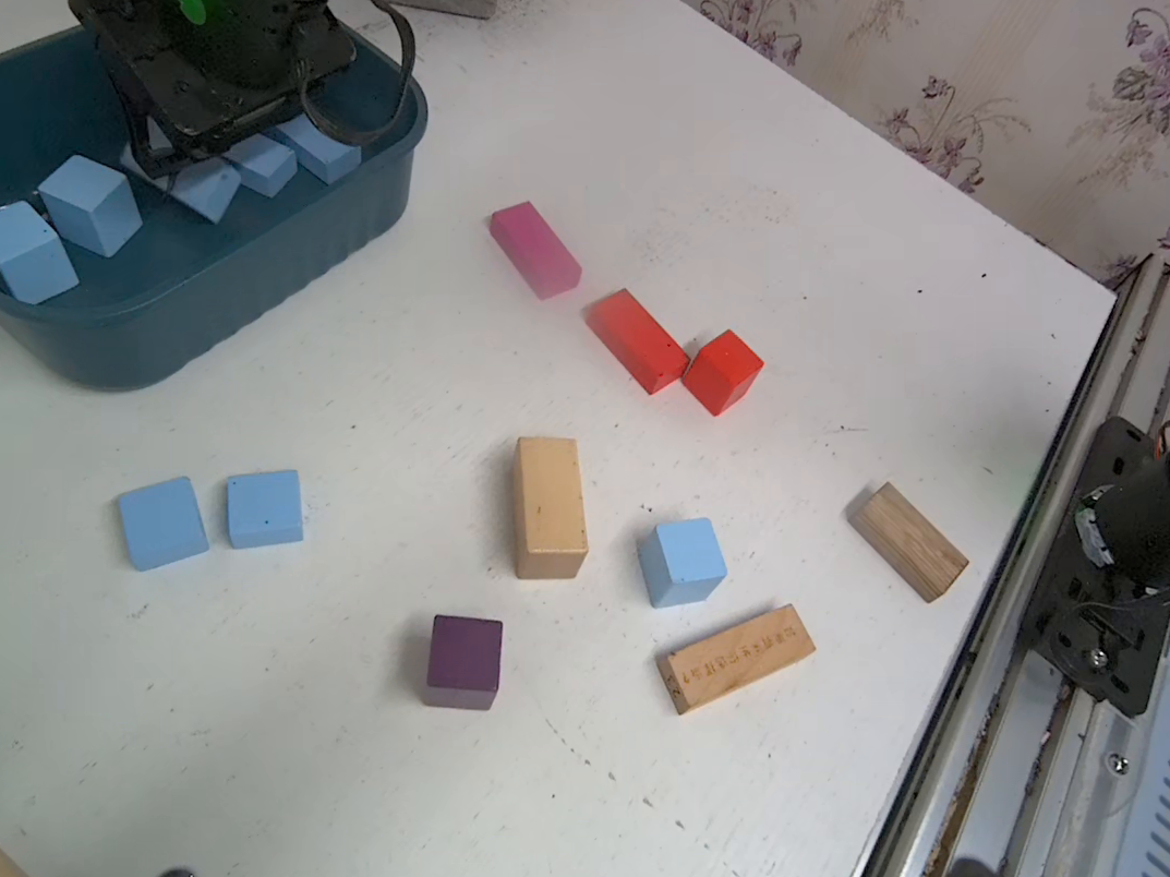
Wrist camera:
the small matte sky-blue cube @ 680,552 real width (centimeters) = 3.9
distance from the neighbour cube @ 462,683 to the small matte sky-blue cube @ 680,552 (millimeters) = 117
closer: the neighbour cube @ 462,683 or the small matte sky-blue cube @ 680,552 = neighbour cube
